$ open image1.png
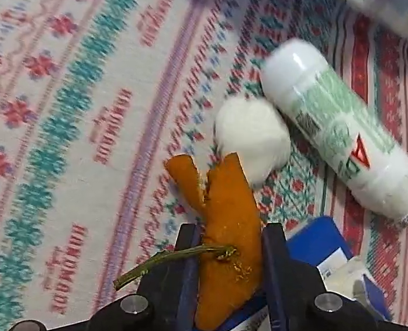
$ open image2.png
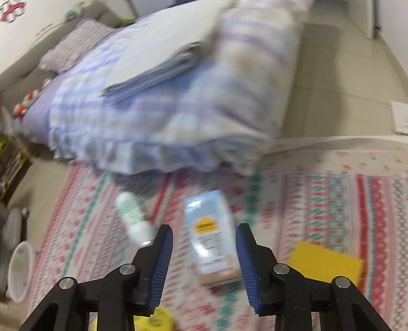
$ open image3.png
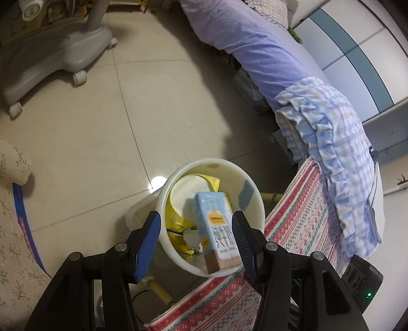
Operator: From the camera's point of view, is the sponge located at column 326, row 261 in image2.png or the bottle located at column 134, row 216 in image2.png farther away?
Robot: the bottle
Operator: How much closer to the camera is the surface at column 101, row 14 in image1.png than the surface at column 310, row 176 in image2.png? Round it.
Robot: 10 centimeters
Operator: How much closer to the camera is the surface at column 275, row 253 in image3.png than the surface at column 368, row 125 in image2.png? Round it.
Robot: 61 centimeters
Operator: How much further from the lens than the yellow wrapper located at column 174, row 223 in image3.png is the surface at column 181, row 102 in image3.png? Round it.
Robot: 44 centimeters
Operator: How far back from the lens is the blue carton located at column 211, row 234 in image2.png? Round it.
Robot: 25 centimeters
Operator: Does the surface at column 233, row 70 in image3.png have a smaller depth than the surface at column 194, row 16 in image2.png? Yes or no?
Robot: no
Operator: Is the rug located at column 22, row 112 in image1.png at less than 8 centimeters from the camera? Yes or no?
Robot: no
